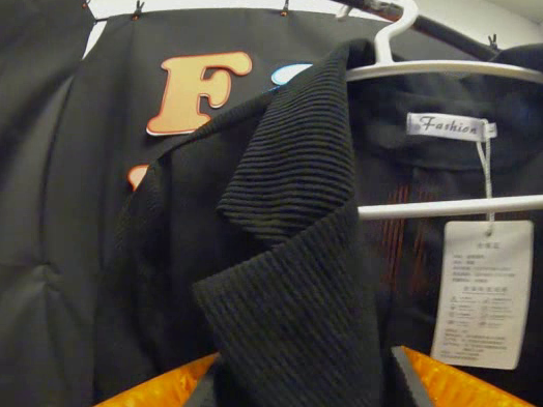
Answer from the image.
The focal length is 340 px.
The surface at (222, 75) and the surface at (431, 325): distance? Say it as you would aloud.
Ninety-four centimetres.
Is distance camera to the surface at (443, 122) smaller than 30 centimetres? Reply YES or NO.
YES.
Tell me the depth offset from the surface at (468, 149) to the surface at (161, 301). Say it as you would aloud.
Four centimetres.
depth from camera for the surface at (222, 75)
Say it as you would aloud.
Ninety-one centimetres.
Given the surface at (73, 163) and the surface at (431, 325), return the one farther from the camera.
The surface at (73, 163).
